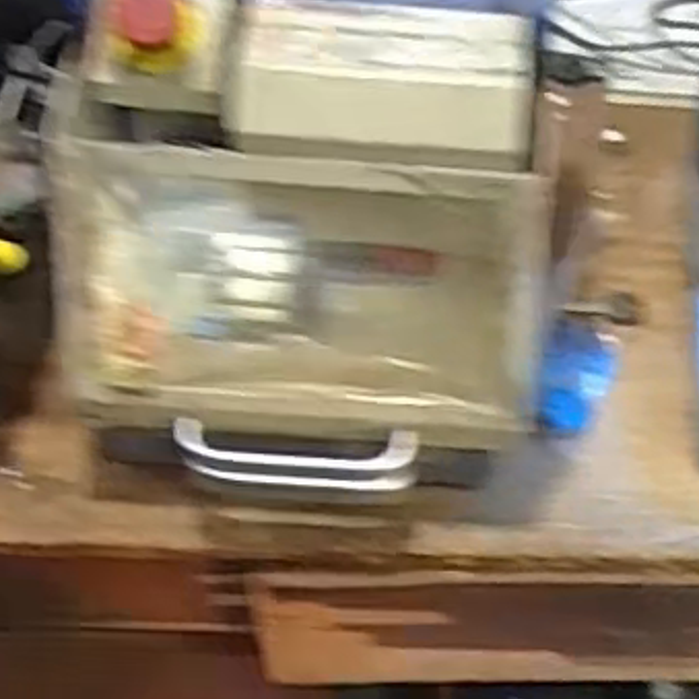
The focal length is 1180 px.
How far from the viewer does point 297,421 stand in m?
0.692

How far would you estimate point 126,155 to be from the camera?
2.145 feet

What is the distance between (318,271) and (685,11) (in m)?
0.436

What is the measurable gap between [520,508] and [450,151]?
237mm

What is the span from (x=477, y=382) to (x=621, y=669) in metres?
0.258

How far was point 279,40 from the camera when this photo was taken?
2.105 feet

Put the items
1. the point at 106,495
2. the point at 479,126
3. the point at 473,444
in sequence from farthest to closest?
the point at 106,495
the point at 473,444
the point at 479,126

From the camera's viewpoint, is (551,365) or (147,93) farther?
(551,365)

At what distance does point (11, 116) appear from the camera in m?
0.915

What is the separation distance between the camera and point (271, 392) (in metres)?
0.689

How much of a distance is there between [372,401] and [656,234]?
1.010 feet

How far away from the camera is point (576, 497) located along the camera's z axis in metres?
0.735

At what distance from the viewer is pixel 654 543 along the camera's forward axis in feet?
2.313

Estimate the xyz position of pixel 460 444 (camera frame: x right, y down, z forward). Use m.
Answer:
(0.065, 0.056, 0.687)

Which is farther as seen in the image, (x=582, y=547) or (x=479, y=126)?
(x=582, y=547)

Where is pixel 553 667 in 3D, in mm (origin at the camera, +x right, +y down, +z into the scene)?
(139, 218, 788)

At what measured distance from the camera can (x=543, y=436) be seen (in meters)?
0.756

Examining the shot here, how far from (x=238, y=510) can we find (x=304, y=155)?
23.0 centimetres

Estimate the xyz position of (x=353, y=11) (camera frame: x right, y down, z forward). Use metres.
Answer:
(0.003, -0.182, 0.650)

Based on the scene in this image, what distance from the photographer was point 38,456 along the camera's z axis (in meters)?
0.770

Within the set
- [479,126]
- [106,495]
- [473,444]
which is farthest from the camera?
[106,495]

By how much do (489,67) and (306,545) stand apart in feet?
1.006

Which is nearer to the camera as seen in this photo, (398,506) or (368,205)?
(368,205)
